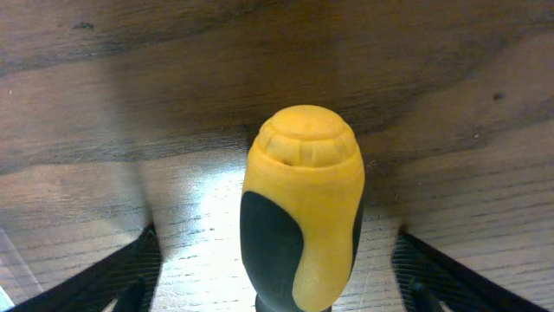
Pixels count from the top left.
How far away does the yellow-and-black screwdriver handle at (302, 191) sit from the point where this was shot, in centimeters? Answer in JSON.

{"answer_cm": 5.5}

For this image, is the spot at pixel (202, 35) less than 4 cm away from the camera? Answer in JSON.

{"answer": false}

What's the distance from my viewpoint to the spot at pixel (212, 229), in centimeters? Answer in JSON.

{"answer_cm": 9.4}

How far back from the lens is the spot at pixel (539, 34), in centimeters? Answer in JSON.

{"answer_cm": 6.9}

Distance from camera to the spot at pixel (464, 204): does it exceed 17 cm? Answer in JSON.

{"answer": false}

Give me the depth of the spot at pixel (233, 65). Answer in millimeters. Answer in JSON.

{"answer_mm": 73}

